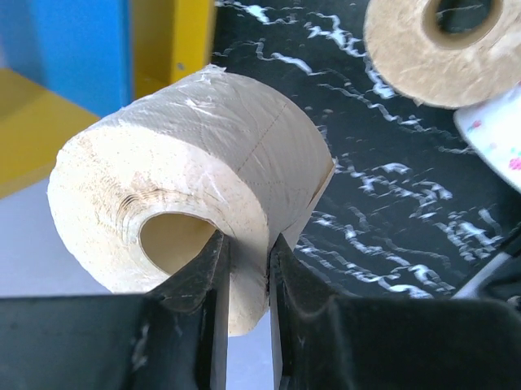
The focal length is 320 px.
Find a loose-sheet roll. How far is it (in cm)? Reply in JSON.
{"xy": [216, 150], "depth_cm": 11.0}
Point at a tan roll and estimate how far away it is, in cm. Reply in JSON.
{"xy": [442, 69], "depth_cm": 20.7}
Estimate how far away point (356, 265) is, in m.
0.46
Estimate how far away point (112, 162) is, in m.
0.12
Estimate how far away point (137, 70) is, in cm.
44.1
